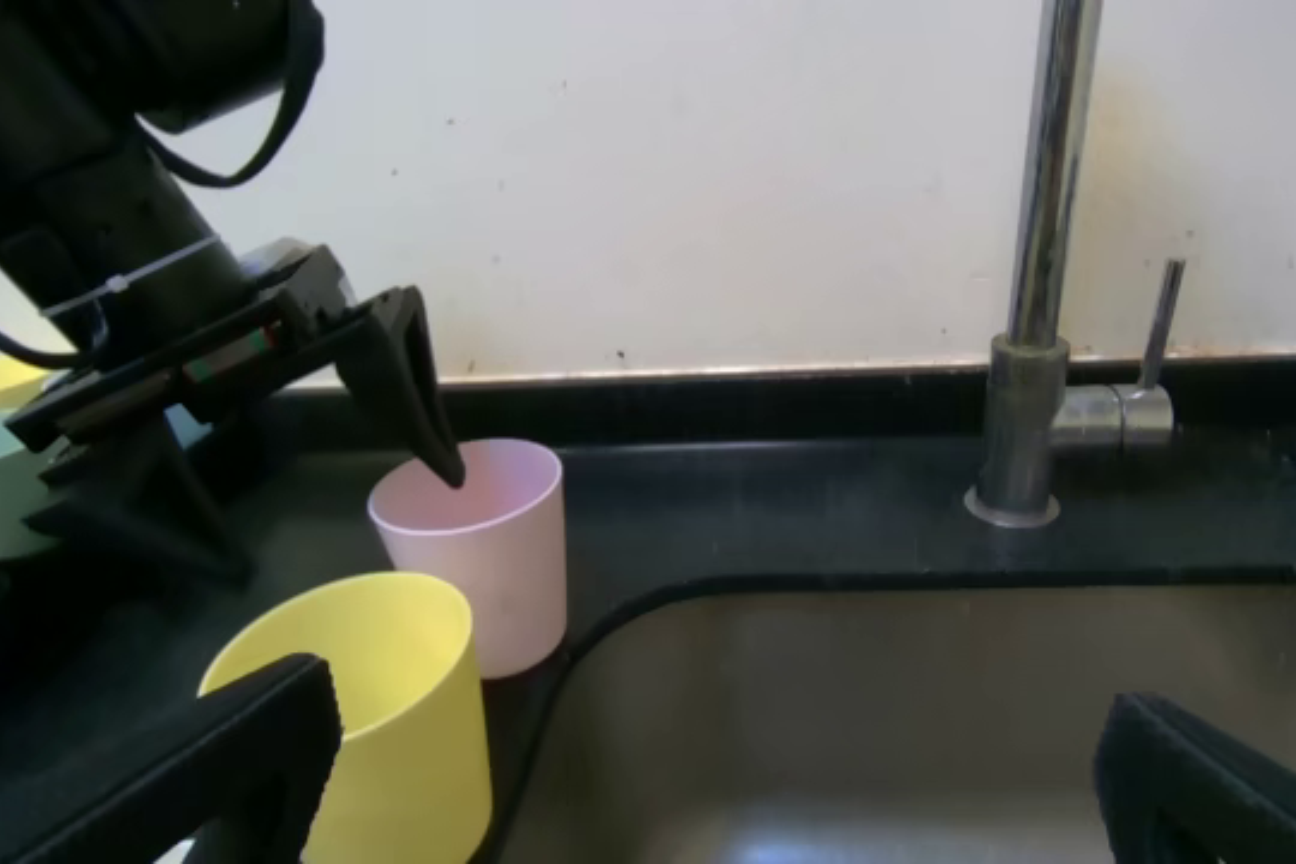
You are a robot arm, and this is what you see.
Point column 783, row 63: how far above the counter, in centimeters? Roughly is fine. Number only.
22

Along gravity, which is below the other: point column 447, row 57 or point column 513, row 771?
point column 513, row 771

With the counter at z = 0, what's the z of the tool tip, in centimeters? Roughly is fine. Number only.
17

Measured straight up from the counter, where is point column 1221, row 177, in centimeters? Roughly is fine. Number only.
15

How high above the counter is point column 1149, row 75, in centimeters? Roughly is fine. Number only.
21

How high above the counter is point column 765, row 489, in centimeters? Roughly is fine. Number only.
0

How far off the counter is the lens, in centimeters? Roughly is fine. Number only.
24

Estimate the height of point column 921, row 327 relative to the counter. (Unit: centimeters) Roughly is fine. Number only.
7

